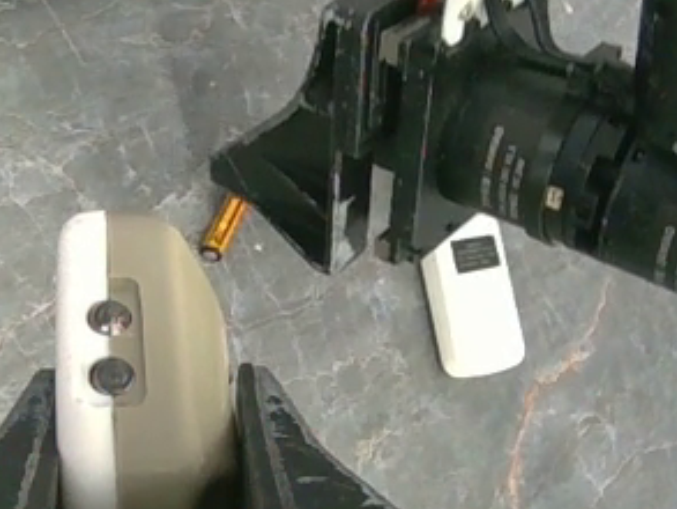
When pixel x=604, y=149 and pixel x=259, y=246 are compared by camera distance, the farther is pixel x=259, y=246.
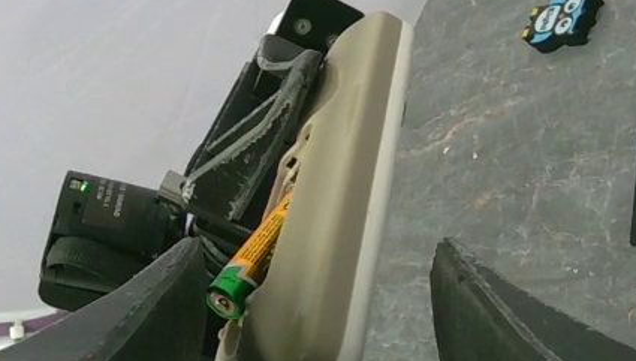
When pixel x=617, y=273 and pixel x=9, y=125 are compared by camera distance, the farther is pixel x=9, y=125.
